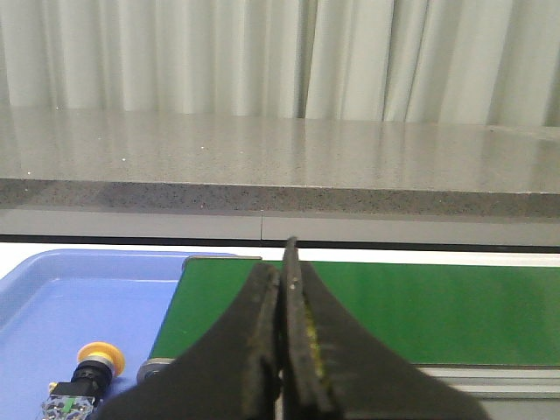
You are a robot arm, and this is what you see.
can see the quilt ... N
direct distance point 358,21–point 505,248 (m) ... 0.689
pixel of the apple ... no apple visible
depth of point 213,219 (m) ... 0.614
